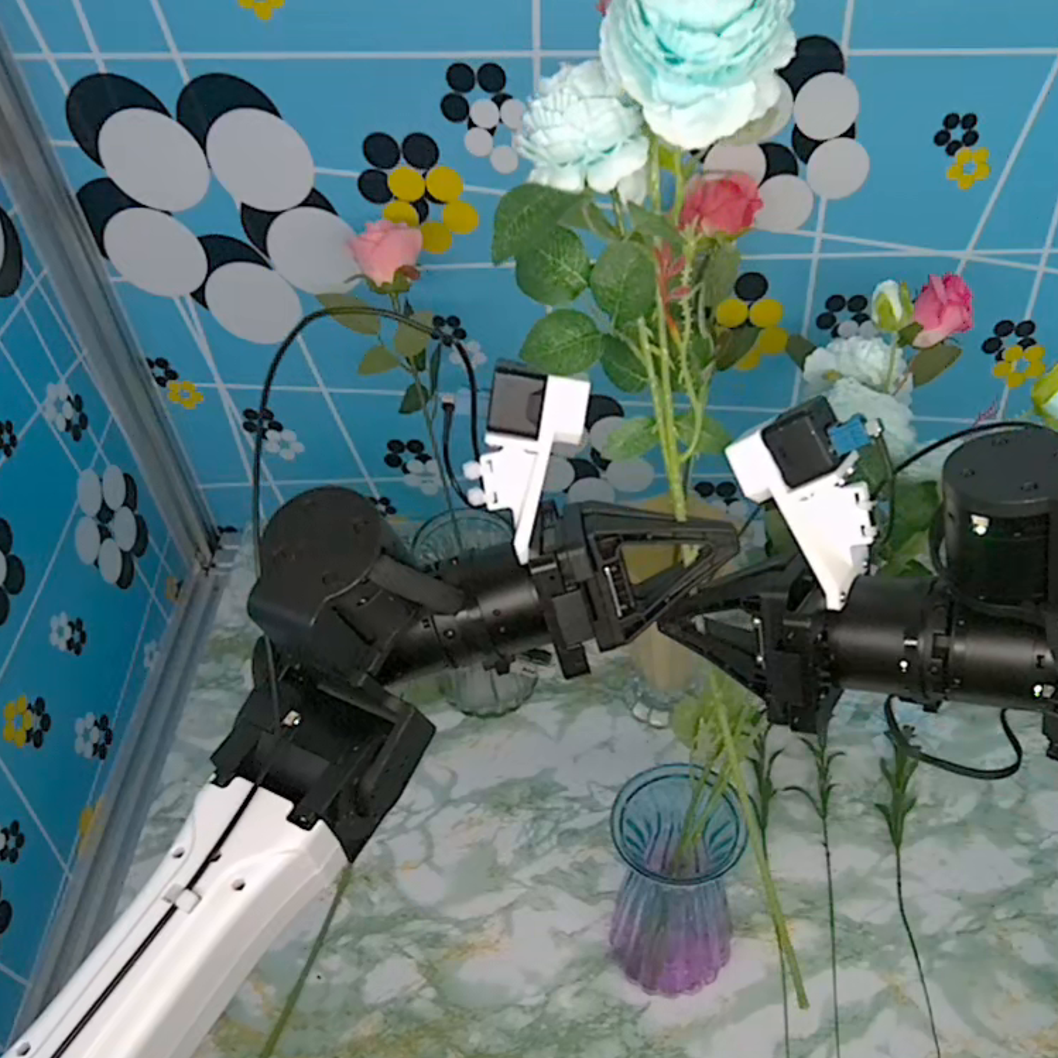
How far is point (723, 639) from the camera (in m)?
0.558
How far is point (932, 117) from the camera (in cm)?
90.1
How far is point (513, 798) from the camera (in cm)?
101.6
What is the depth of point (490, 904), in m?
0.943
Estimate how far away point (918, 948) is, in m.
0.915
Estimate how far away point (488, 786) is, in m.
1.020
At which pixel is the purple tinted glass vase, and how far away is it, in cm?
(673, 931), 91.0 cm
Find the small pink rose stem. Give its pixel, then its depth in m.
(944, 305), 0.788 m
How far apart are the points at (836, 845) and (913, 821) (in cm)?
8.4
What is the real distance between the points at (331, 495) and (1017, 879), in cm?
75.3
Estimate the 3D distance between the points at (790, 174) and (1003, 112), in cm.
18.7
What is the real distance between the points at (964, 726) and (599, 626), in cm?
66.2
